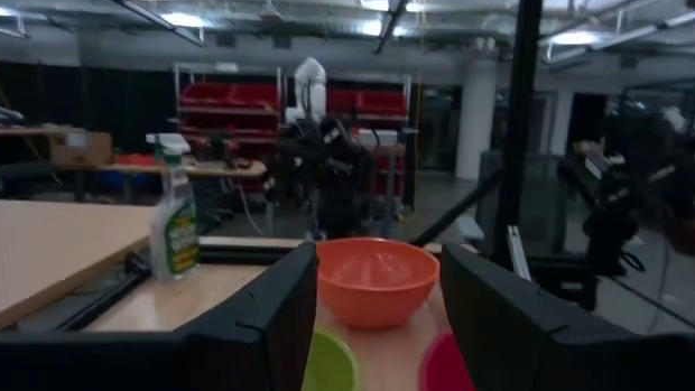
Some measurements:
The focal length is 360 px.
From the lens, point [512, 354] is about 2.7 in away.
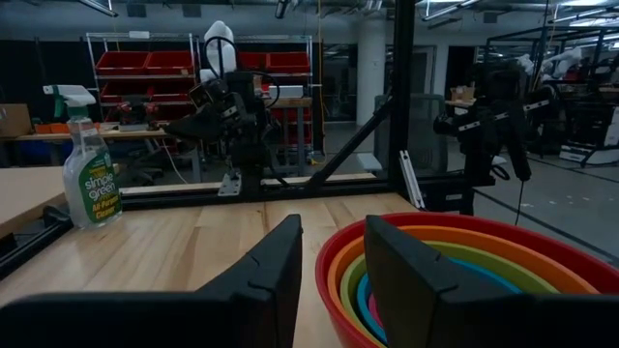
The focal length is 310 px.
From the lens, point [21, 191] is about 28.4 in away.
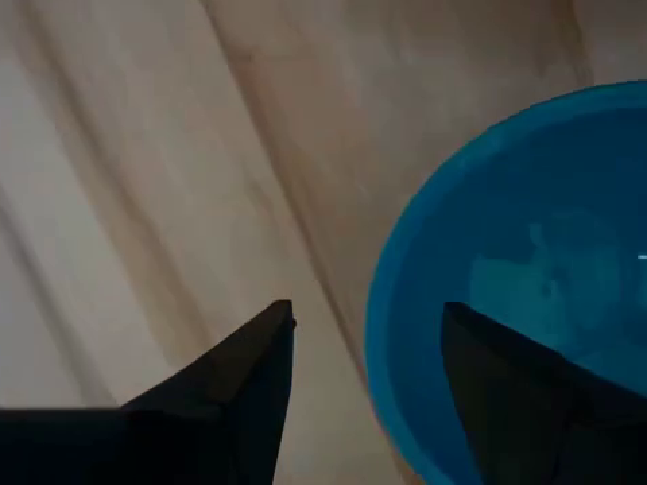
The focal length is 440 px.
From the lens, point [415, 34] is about 7.3 in away.
